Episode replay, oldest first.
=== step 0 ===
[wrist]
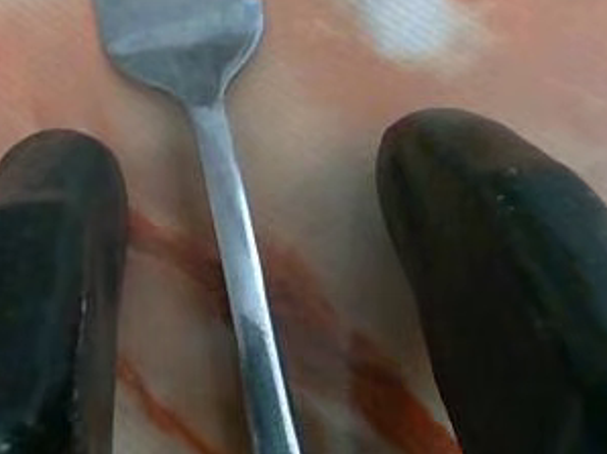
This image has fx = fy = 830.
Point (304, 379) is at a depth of 10 centimetres.
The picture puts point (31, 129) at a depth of 11 centimetres.
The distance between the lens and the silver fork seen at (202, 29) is 11 centimetres.
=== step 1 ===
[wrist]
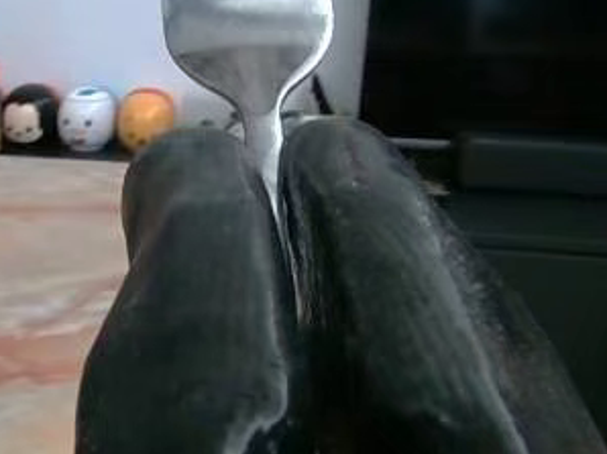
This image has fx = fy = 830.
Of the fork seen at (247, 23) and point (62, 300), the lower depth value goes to the fork seen at (247, 23).
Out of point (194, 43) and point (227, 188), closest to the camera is point (227, 188).
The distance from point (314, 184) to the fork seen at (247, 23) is 4 centimetres.
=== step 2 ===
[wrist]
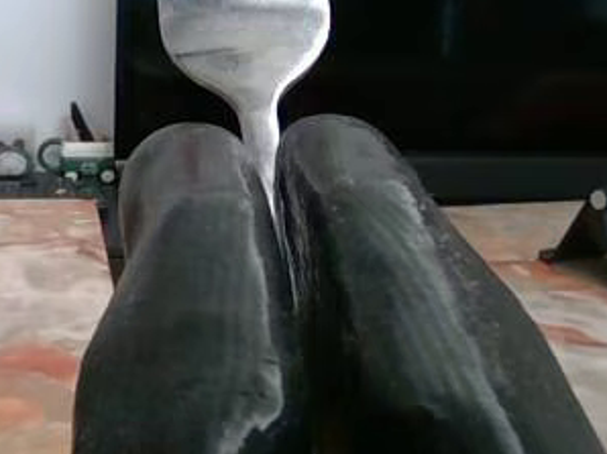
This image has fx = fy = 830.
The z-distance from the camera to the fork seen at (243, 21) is 11 centimetres.
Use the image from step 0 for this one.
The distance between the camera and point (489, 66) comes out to 12 centimetres.
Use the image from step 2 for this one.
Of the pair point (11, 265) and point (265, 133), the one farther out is point (11, 265).
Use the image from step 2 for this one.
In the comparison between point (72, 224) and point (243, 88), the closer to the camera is point (243, 88).
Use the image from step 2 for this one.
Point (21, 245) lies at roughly 68 centimetres from the camera.
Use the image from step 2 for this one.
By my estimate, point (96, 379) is 7 centimetres from the camera.
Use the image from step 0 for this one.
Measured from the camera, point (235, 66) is 11 centimetres away.
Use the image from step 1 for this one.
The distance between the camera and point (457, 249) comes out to 7 centimetres.
